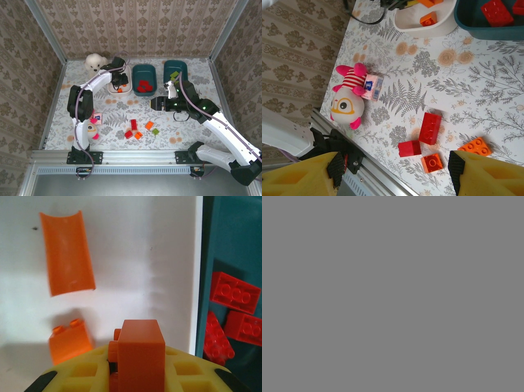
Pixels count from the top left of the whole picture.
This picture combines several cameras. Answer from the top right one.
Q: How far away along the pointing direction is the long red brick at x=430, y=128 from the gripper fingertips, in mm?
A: 206 mm.
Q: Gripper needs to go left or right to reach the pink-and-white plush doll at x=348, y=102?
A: Left.
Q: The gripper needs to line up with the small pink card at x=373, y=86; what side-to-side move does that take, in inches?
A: 2 in left.
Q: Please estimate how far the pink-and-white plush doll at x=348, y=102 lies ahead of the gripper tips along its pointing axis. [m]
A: 0.35 m.
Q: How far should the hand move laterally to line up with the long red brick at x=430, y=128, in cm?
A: 8 cm right.
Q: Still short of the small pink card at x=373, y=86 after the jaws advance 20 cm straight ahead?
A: Yes.
